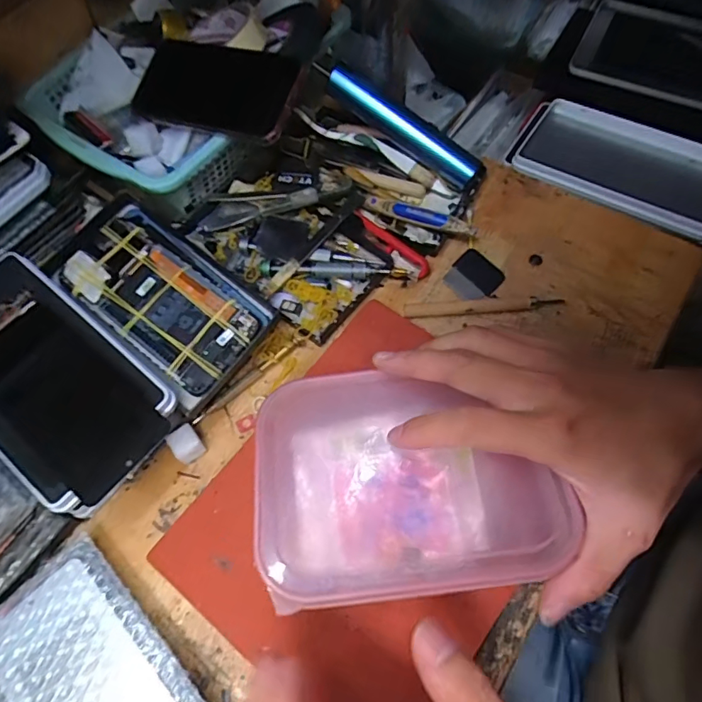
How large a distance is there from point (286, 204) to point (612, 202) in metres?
0.273

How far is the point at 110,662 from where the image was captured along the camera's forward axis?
286 millimetres

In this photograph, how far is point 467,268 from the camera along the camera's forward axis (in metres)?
0.399

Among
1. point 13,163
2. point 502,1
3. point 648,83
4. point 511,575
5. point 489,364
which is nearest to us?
point 511,575

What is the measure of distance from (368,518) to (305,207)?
0.859ft

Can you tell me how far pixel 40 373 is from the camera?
387 millimetres

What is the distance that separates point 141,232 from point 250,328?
0.118m

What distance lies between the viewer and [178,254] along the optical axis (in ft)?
1.213

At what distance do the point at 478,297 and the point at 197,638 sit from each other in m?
0.313

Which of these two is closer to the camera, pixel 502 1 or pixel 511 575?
pixel 511 575

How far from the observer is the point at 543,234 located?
41.4cm

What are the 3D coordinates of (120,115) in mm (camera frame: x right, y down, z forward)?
(-202, -207, 434)

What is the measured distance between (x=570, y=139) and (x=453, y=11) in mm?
263

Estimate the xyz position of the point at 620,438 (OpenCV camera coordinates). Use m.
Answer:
(0.135, 0.043, 0.245)

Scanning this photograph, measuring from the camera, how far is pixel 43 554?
13.04 inches

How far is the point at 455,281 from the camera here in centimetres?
40.0

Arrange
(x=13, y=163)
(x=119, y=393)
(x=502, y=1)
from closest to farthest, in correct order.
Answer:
(x=119, y=393) → (x=13, y=163) → (x=502, y=1)

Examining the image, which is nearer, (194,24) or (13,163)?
(13,163)

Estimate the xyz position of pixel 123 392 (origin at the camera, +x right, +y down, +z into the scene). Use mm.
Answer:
(-150, 28, 326)

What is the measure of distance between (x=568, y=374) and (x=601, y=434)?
1.39 inches

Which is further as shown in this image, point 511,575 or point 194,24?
point 194,24

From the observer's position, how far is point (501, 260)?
40.9 centimetres

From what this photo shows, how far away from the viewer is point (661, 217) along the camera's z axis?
0.398 m
